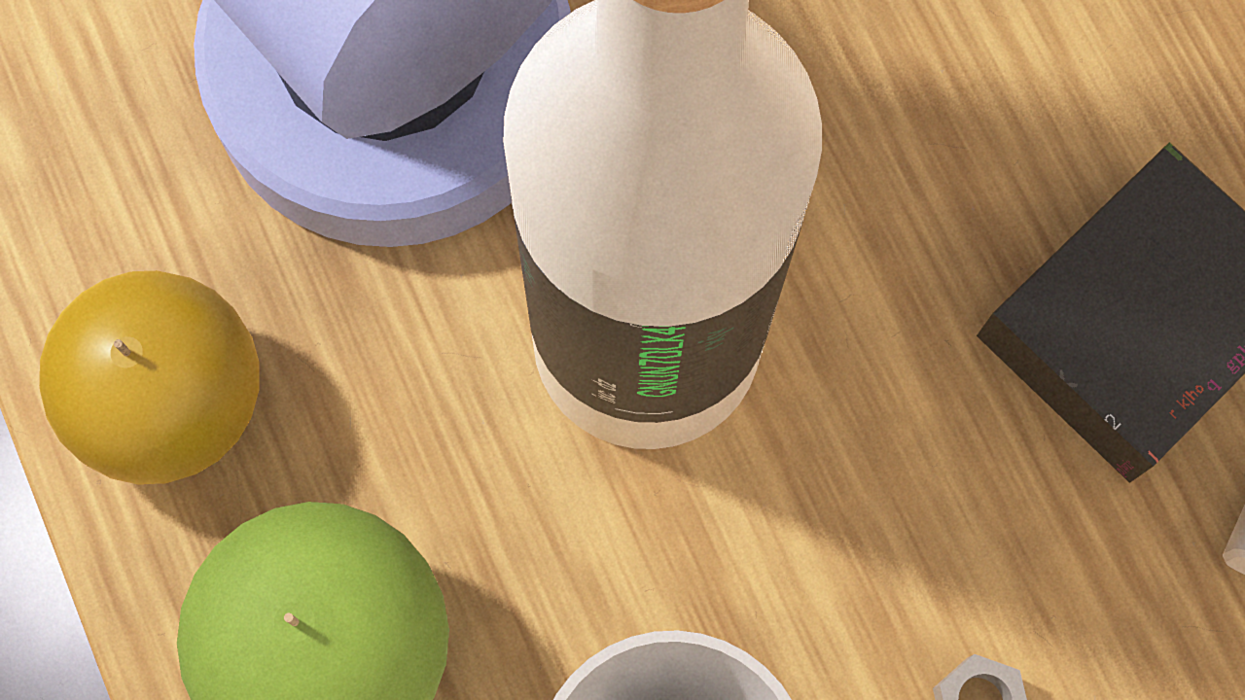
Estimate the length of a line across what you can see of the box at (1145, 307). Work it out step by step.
Physical size ≈ 6.9 cm
Edge pixels: (1073, 235), (1227, 390)
Size in pixels = √((1227 - 1073)² + (390 - 235)²) = 218 px
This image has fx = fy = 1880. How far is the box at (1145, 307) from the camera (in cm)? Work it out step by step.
Distance = focal length × physical size / size in pixels = 1880 × 6.9 / 218 = 59.5 cm
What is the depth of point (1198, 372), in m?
0.595
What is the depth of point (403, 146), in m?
0.607
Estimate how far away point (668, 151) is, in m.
0.403
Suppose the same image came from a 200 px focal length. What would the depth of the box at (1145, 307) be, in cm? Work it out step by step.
Distance = focal length × physical size / size in pixels = 200 × 6.9 / 218 = 6.3 cm
